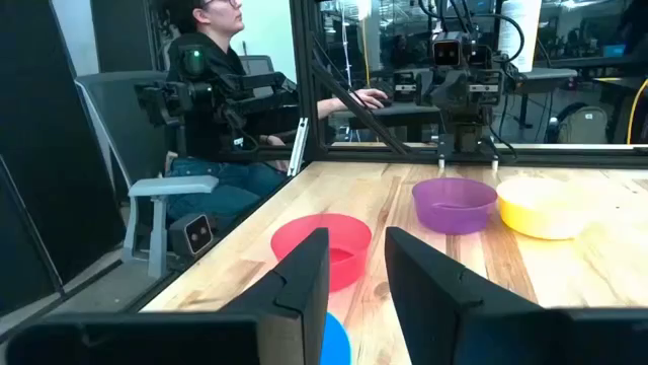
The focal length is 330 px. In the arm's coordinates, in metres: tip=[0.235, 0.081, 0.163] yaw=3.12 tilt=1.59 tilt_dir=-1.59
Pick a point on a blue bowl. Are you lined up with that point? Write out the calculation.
Blue bowl: at (336, 340)
Spot straight below the gripper: below the image
Gap right in the image ≈ -0.018 m
Gap up in the image ≈ 0.099 m
Image right, in the arm's axes = (cos(yaw), sin(yaw)) = (cos(3.12), sin(3.12)) = (-1.000, 0.022)
Image up, in the arm's axes = (-sin(yaw), cos(yaw)) = (-0.022, -1.000)
Move = gap right · image right + gap up · image up = -0.018 · (-1.000, 0.022) + 0.099 · (-0.022, -1.000) = (0.016, -0.099) m
Goal = tip + move = (0.235, 0.081) + (0.016, -0.099) = (0.251, -0.018) m
Length of the move = √(0.016² + (-0.099)²) = 0.100 m
Lined up (within 0.02 m)? 0.100 ≥ 0.02, so no
